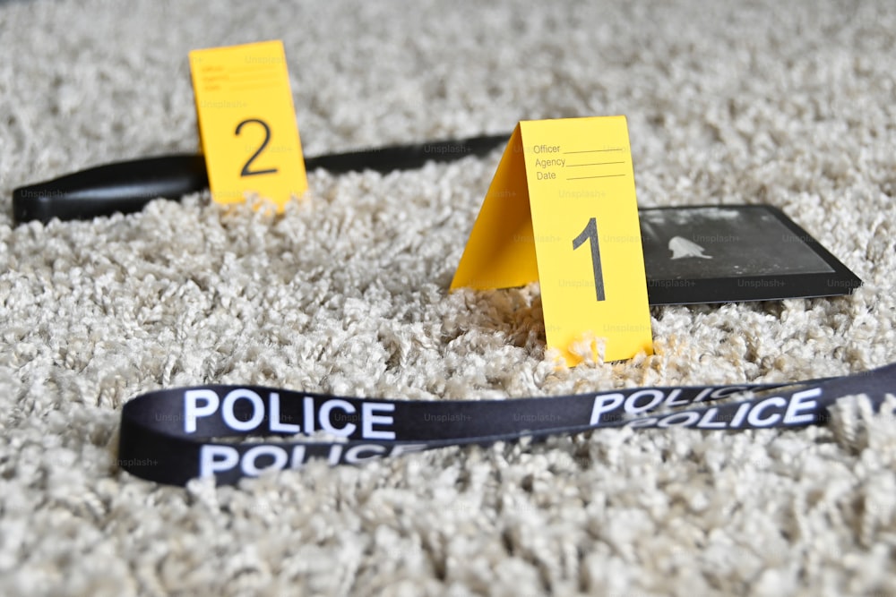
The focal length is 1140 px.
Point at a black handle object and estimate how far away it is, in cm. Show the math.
Location: (195, 177)
Opposite edges: (12, 202), (507, 138)
Apparent size = sqrt((507 - 12)**2 + (202 - 138)**2) = 499 px
True size ~ 25.7 cm
Distance from the camera = focal length * true size / apparent size = 1140 * 25.7 / 499 = 58.7 cm
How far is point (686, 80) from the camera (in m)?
0.75
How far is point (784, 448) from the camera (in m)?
0.42
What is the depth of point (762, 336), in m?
0.48
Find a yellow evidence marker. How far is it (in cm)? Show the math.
Location: (567, 234)
Opposite edges: (540, 120), (596, 356)
Apparent size = sqrt((596 - 540)**2 + (356 - 120)**2) = 243 px
True size ~ 9.9 cm
Distance from the camera = focal length * true size / apparent size = 1140 * 9.9 / 243 = 46.4 cm
